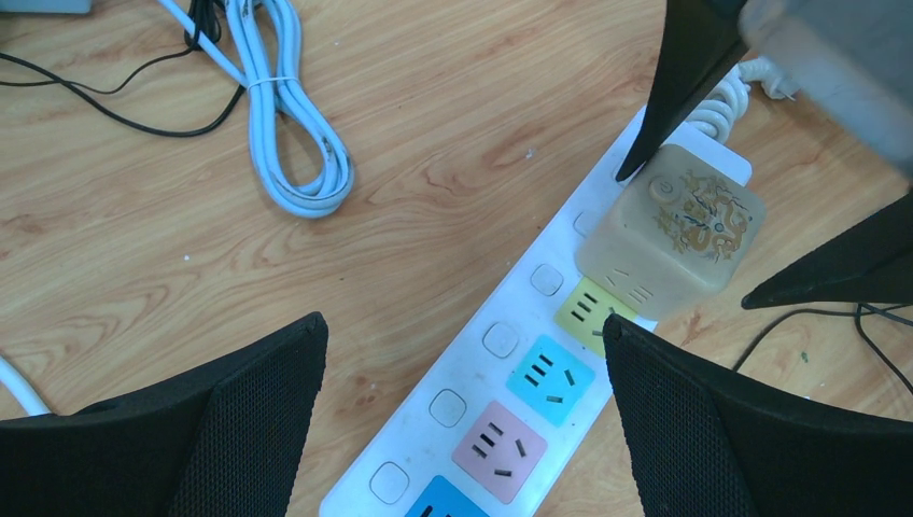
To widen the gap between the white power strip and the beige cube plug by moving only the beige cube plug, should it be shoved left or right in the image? Right.
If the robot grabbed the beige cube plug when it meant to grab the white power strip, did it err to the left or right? Right.
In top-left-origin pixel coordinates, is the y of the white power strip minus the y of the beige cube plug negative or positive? Positive.
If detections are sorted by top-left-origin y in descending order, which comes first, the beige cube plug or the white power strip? The white power strip.
